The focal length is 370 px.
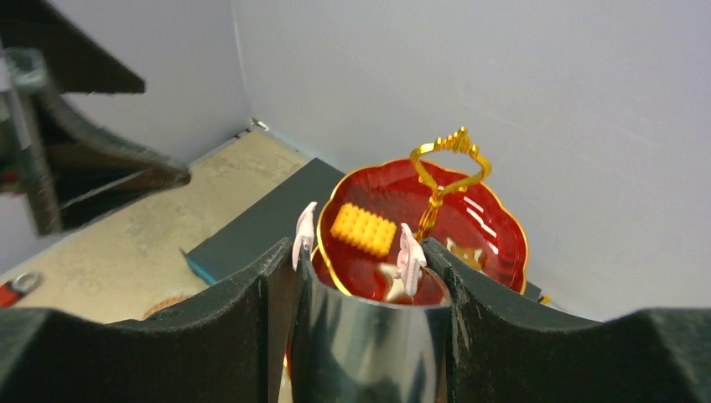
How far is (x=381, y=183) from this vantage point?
31.3cm

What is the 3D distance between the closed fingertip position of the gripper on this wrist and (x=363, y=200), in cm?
15.5

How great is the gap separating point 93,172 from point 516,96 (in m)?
0.438

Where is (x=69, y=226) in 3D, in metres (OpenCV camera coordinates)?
(-0.161, 0.010, 0.197)

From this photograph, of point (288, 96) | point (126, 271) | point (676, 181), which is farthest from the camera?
point (288, 96)

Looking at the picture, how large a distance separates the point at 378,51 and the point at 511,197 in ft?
0.952

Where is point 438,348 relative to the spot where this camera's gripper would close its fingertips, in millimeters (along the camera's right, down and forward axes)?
(22, 23, -51)

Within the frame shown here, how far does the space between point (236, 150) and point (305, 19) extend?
0.299m

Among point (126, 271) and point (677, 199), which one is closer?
point (677, 199)

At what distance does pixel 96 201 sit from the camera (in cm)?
20.9

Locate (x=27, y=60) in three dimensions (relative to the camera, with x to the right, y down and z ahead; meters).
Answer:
(-0.130, -0.057, 0.140)

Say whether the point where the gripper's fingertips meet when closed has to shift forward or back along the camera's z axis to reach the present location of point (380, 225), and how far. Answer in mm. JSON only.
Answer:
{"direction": "forward", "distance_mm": 143}

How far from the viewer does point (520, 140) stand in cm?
47.7

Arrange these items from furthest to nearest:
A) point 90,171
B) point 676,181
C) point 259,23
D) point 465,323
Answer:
1. point 259,23
2. point 676,181
3. point 90,171
4. point 465,323

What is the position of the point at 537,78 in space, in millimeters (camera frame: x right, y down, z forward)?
(204, -151, 423)

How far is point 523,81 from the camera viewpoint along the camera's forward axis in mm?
435

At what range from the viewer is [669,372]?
0.033 metres

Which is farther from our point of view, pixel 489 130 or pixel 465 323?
pixel 489 130

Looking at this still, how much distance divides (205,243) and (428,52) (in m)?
0.420

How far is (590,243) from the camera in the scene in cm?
49.3

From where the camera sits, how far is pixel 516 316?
0.070 m

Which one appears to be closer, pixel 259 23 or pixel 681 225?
pixel 681 225

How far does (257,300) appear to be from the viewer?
3.57 inches

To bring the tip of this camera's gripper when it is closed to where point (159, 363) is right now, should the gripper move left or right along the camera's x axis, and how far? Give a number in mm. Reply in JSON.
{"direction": "left", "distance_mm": 27}

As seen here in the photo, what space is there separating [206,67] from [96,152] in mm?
575

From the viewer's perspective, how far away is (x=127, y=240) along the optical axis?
0.587 m

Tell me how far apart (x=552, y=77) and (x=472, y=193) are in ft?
0.684
